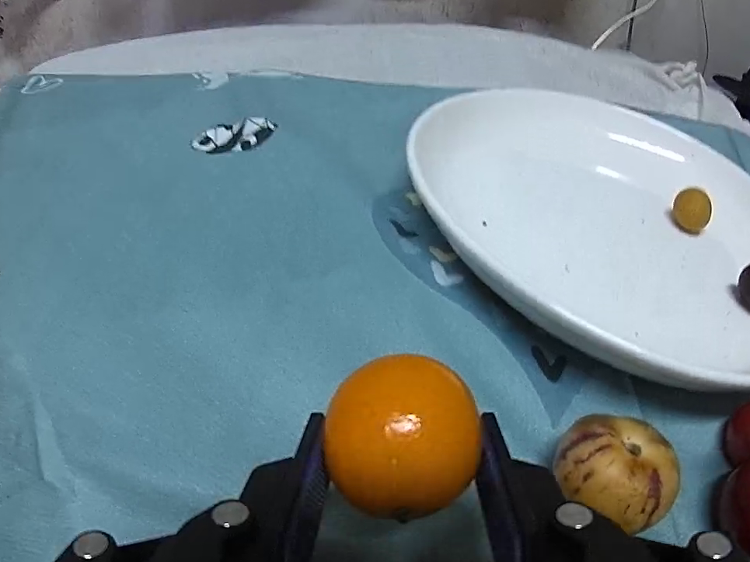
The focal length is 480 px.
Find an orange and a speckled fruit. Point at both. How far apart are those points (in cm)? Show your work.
Orange: at (402, 436), depth ≈ 9.8 cm
Speckled fruit: at (619, 471), depth ≈ 11.6 cm
Offset in the image plane ≈ 6.3 cm
Depth offset = 11.6 − 9.8 = 1.8 cm
Distance = √(offset in the image plane² + depth offset²) = √(6.3² + 1.8²) = 6.6 cm
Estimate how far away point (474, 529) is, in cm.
13.0
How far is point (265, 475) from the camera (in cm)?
9.3
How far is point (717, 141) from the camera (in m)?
0.334
